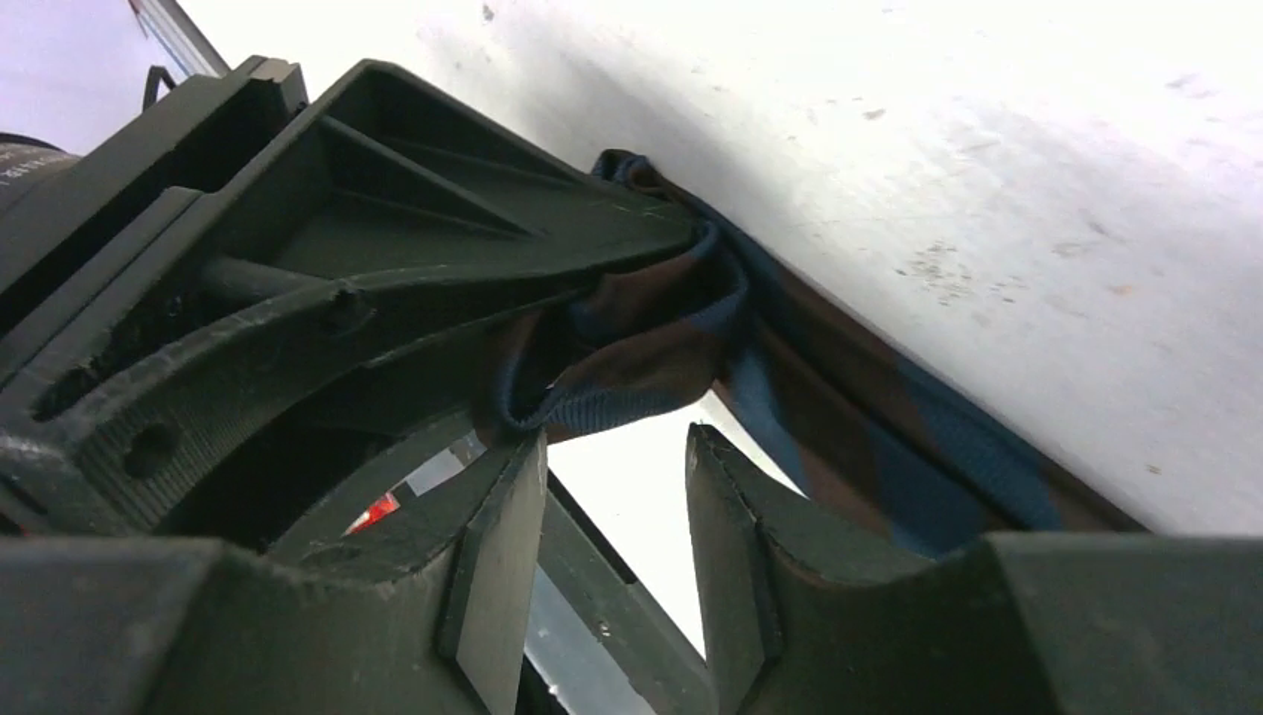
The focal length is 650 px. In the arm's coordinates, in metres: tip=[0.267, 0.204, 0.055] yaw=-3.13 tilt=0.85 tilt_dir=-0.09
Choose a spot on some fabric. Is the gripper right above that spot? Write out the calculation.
Fabric: at (708, 321)
Where the gripper would land: (656, 405)
Gap right in the picture ≈ 0.002 m
Gap up in the picture ≈ 0.022 m
Picture right, in the arm's axes = (cos(yaw), sin(yaw)) = (cos(-3.13), sin(-3.13)) = (-1.000, -0.012)
Picture up, in the arm's axes = (-sin(yaw), cos(yaw)) = (0.012, -1.000)
Move = gap right * picture right + gap up * picture up = 0.002 * (-1.000, -0.012) + 0.022 * (0.012, -1.000) = (-0.002, -0.022) m
New position = tip + move = (0.267, 0.204) + (-0.002, -0.022) = (0.265, 0.182) m
Length of the move = sqrt((-0.002)^2 + (-0.022)^2) = 0.022 m
Lined up (within 0.02 m)? 0.022 >= 0.02, so no
